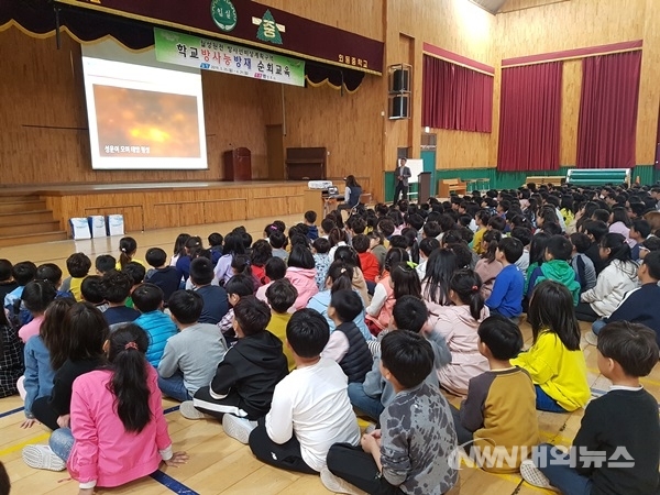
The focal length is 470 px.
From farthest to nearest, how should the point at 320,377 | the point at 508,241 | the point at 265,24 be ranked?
1. the point at 265,24
2. the point at 508,241
3. the point at 320,377

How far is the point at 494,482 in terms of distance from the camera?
1.81 m

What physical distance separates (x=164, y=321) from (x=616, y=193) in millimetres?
8095

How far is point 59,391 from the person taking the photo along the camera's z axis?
1.78 meters

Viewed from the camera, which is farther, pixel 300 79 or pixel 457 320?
pixel 300 79

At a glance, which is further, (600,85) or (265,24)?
(600,85)

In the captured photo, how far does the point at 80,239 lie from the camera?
693cm

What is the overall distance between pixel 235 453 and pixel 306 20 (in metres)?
8.96

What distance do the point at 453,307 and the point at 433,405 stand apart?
41.5 inches

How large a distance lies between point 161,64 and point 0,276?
8147mm

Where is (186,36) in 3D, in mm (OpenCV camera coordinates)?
(-2376, -3486, 7832)

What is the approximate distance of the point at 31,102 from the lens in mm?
9031

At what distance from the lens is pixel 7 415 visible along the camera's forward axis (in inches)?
92.8

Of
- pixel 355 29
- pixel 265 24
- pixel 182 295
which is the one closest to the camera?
pixel 182 295

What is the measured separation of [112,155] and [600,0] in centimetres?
1319

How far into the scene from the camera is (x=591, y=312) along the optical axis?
3562 mm

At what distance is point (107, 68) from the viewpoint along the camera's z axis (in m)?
9.03

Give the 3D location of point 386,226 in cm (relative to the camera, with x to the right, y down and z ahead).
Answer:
(54, -20, 452)

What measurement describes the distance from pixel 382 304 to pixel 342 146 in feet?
31.6

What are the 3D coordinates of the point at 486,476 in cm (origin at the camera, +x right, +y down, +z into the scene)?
(61, 89, 184)

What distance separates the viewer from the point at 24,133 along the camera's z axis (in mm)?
8984

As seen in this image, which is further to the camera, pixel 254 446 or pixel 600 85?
pixel 600 85

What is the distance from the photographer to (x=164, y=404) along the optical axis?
2461 millimetres
